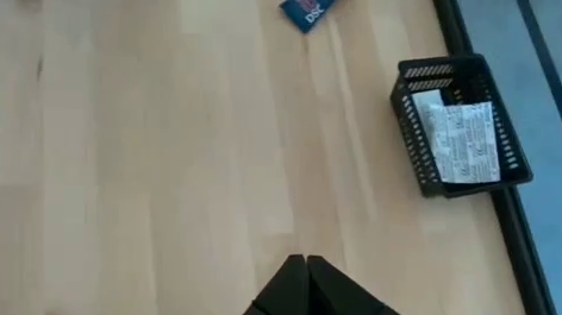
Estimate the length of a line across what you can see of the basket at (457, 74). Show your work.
Real span ≈ 11.4 cm
Edge pixels: (405, 142), (504, 108)
Span in the image = sqrt((504 - 405)^2 + (142 - 108)^2) = 105 px
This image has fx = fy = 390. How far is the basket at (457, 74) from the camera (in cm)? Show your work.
Depth = focal length * real span / span in the image = 390 * 11.4 / 105 = 42.3 cm
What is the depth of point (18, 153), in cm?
36.1
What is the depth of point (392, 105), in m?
0.452
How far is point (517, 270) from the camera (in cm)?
42.5
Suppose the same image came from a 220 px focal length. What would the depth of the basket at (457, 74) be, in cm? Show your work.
Depth = focal length * real span / span in the image = 220 * 11.4 / 105 = 23.9 cm
